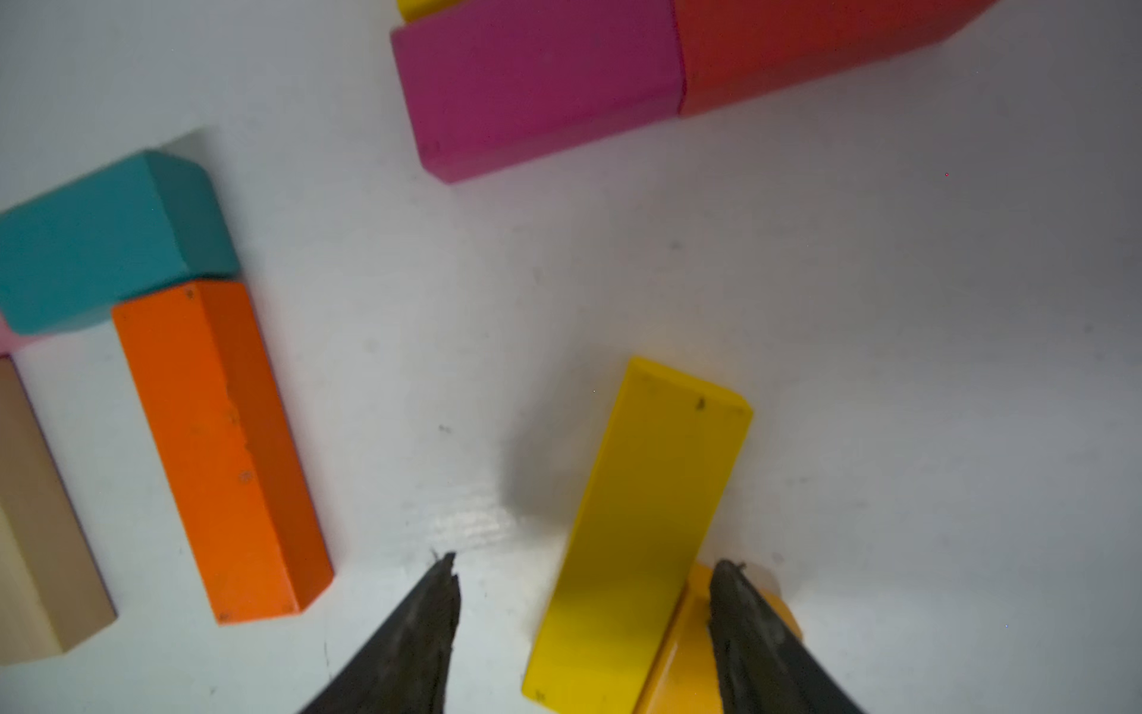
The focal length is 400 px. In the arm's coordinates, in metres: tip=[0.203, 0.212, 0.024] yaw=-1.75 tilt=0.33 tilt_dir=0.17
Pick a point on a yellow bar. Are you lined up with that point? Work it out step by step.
Yellow bar: at (680, 422)
Where the gripper would land: (592, 570)
Gap right in the picture ≈ 0.020 m
Gap up in the picture ≈ 0.036 m
Picture right, in the arm's axes = (cos(yaw), sin(yaw)) = (cos(-1.75), sin(-1.75)) = (-0.178, -0.984)
Picture up, in the arm's axes = (-sin(yaw), cos(yaw)) = (0.984, -0.178)
Move = gap right · picture right + gap up · picture up = 0.020 · (-0.178, -0.984) + 0.036 · (0.984, -0.178) = (0.032, -0.026) m
New position = tip + move = (0.203, 0.212) + (0.032, -0.026) = (0.235, 0.186) m
Length of the move = √(0.032² + (-0.026)²) = 0.041 m
Lined up (within 0.02 m)? 0.041 ≥ 0.02, so no
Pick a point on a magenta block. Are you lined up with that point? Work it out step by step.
Magenta block: at (525, 78)
Where the gripper would land: (592, 570)
Gap right in the picture ≈ -0.016 m
Gap up in the picture ≈ 0.107 m
Picture right, in the arm's axes = (cos(yaw), sin(yaw)) = (cos(-1.75), sin(-1.75)) = (-0.178, -0.984)
Picture up, in the arm's axes = (-sin(yaw), cos(yaw)) = (0.984, -0.178)
Move = gap right · picture right + gap up · picture up = -0.016 · (-0.178, -0.984) + 0.107 · (0.984, -0.178) = (0.108, -0.003) m
New position = tip + move = (0.203, 0.212) + (0.108, -0.003) = (0.311, 0.209) m
Length of the move = √(0.108² + (-0.003)²) = 0.108 m
Lined up (within 0.02 m)? 0.108 ≥ 0.02, so no
